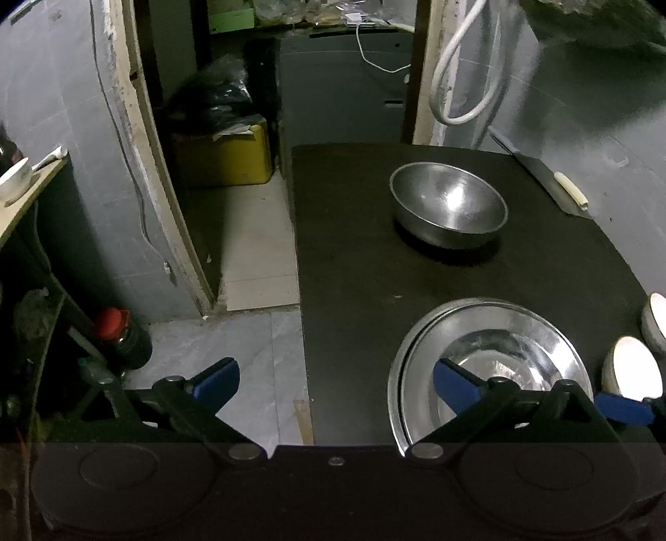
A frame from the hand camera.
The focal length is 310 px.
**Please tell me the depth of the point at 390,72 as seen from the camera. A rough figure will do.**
34 in.

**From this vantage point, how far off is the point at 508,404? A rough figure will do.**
3 in.

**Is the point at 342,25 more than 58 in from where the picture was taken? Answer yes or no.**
No.

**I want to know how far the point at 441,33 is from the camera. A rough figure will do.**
20 in.

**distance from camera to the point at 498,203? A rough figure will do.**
12 in.

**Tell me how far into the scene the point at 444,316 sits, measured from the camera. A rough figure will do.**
9 in.

